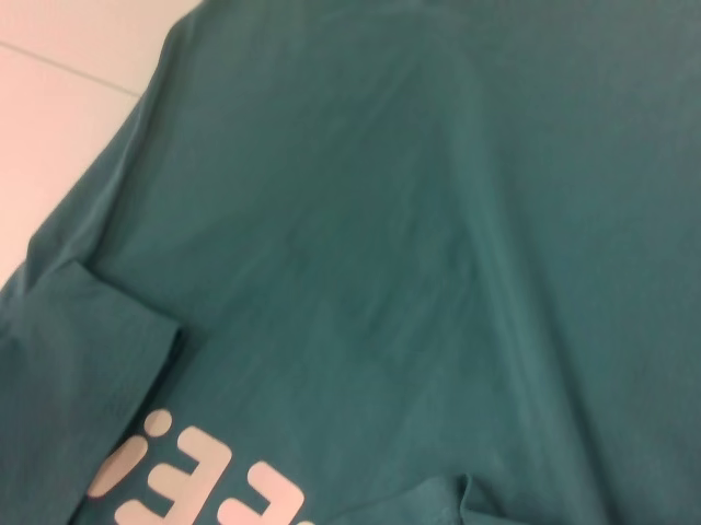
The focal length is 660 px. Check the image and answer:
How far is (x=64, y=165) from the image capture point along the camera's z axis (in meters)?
0.447

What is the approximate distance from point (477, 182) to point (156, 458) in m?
0.230

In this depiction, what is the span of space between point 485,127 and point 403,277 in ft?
0.390

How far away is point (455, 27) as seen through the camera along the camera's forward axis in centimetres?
47.0

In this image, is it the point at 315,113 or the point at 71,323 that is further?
the point at 315,113

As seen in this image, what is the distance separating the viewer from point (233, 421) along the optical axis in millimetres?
329

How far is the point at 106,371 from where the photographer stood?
1.136ft

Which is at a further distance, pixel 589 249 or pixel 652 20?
pixel 652 20

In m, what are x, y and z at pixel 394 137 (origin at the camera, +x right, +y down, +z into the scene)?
(0.024, -0.082, 0.422)

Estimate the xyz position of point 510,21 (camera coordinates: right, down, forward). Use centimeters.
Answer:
(10.7, -17.1, 46.7)

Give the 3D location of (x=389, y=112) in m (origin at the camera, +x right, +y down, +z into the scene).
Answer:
(0.021, -0.100, 0.434)

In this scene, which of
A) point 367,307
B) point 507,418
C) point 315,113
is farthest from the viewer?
point 315,113

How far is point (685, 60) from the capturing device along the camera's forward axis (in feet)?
1.407

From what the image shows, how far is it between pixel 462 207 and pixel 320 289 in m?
0.096

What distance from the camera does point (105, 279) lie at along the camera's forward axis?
1.259 feet

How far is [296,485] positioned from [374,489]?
36mm

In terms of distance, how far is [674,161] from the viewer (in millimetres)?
386

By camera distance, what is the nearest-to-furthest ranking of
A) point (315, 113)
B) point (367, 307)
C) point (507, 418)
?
point (507, 418) < point (367, 307) < point (315, 113)

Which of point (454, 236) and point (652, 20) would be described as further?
point (652, 20)

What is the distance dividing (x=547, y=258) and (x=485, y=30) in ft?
0.637

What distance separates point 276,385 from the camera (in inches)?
13.27

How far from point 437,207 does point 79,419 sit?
0.731 ft

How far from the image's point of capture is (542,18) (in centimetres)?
46.6
